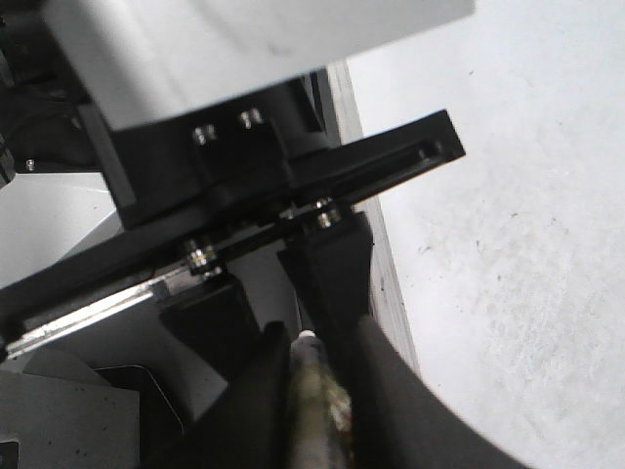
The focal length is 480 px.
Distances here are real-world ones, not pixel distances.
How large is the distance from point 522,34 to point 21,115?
0.37 metres

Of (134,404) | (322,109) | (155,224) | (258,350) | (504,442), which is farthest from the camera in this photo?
(134,404)

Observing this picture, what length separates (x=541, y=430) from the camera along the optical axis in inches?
9.54

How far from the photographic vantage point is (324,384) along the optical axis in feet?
0.32

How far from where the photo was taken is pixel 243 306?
12.9cm

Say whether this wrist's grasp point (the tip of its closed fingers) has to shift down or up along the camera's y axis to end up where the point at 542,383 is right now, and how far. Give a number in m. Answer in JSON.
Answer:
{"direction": "down", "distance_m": 0.050}

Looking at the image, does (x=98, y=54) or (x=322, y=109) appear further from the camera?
(x=322, y=109)

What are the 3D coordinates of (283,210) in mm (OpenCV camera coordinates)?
(-9, -4, 136)

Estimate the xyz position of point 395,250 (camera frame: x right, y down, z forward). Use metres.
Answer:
(0.054, 0.018, 0.330)

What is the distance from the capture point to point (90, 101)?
129 mm

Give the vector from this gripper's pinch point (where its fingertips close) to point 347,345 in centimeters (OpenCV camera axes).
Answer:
(0.5, -0.8, -2.1)

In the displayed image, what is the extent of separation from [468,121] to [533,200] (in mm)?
76

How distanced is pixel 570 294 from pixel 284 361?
8.51 inches

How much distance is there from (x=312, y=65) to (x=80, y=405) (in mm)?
718

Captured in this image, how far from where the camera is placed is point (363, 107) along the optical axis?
39.2 centimetres

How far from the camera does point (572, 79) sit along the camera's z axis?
294mm

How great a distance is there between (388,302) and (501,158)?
0.12 meters

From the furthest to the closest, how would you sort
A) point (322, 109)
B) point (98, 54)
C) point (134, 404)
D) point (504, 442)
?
point (134, 404), point (322, 109), point (504, 442), point (98, 54)

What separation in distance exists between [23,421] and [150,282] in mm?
531

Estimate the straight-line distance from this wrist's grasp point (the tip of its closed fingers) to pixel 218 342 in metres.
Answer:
0.03

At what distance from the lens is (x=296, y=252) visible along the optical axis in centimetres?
14.2

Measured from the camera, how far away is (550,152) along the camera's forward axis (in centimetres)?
28.8

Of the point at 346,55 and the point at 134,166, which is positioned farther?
the point at 134,166

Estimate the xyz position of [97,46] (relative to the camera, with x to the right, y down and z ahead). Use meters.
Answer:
(-0.032, -0.026, 0.070)

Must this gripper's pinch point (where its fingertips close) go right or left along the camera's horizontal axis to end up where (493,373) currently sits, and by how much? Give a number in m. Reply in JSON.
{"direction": "right", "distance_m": 0.097}

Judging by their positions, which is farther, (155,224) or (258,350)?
(155,224)

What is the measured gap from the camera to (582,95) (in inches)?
11.30
